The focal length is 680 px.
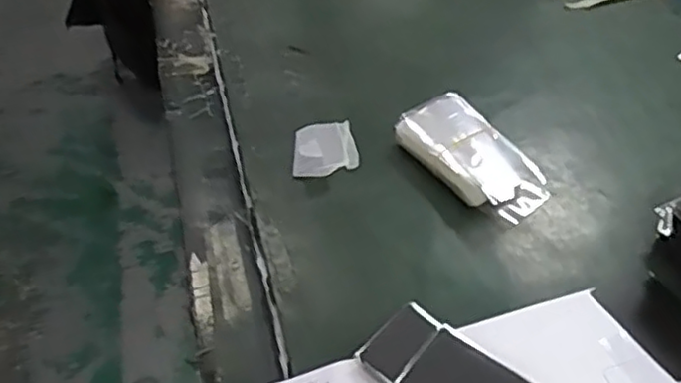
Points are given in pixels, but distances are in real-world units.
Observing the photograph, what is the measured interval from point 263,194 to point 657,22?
476mm

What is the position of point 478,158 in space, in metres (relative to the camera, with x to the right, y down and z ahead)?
(0.113, -0.026, 0.550)

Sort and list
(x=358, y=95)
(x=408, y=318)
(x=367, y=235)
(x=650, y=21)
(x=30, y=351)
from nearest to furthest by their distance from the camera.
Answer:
(x=408, y=318) < (x=367, y=235) < (x=358, y=95) < (x=650, y=21) < (x=30, y=351)

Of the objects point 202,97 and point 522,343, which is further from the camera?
point 202,97

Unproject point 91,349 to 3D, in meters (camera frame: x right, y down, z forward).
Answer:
(-0.484, 0.309, 1.333)

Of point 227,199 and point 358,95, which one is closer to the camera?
point 227,199

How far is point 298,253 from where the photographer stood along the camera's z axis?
20.36 inches

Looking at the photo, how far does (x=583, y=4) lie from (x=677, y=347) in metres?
0.444

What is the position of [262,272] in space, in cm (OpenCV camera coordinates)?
(-5.9, 6.2, 52.4)

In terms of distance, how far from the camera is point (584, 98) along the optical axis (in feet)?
2.105

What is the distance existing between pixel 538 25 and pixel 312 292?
16.33 inches

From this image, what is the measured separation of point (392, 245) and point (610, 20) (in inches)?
16.06

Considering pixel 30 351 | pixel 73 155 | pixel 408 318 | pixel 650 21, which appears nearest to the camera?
pixel 408 318

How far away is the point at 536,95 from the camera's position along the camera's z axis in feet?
2.116

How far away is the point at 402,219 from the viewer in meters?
0.537

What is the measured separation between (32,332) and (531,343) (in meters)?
1.176

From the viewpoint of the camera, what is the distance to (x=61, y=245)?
1.542m

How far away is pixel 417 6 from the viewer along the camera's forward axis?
0.744 meters

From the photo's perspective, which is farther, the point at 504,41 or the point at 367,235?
the point at 504,41

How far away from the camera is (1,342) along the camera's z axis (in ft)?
4.449

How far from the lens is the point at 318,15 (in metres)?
0.734

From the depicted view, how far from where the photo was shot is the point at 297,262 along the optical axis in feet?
1.679

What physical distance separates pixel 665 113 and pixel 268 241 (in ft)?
1.276
